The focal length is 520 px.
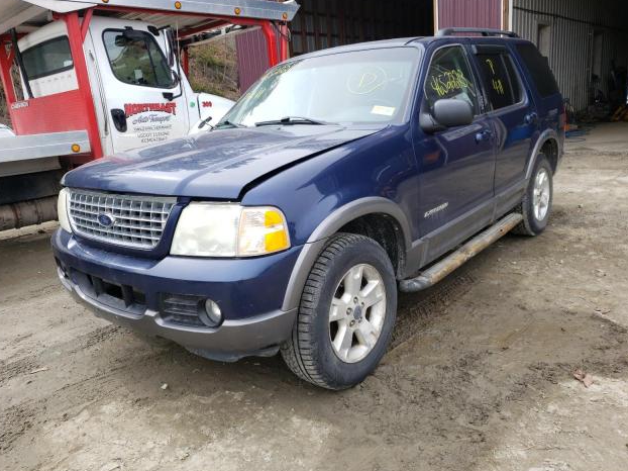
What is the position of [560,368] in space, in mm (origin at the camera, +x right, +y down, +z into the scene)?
(1375, 740, 2885)

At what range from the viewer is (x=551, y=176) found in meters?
5.46

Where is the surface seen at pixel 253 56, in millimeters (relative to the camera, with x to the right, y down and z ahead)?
(-1641, -4893, 14092)

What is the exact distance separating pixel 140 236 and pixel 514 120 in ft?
10.8

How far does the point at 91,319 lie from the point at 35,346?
16.8 inches

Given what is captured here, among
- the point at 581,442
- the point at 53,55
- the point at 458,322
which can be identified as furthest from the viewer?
the point at 53,55

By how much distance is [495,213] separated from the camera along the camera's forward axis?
13.9 feet

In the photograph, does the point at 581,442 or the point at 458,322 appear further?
the point at 458,322

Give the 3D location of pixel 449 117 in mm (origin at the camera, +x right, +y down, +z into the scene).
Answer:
(814, -705, 3101)

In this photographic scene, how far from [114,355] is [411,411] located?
6.33 ft

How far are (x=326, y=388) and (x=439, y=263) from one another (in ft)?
4.18

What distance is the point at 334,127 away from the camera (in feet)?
10.4

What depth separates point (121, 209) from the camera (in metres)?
2.57

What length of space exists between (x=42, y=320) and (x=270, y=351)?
8.03 ft

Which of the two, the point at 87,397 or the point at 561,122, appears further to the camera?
the point at 561,122

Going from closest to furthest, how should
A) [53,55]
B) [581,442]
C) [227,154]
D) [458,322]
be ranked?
[581,442], [227,154], [458,322], [53,55]

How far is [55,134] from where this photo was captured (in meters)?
4.80

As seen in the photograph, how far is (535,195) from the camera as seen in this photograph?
505 centimetres

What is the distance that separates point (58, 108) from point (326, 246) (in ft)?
14.5

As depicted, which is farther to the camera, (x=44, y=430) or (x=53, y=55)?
(x=53, y=55)

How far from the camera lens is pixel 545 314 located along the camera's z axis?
3.56 m

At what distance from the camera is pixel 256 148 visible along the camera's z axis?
2.84 m

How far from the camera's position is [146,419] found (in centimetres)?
264
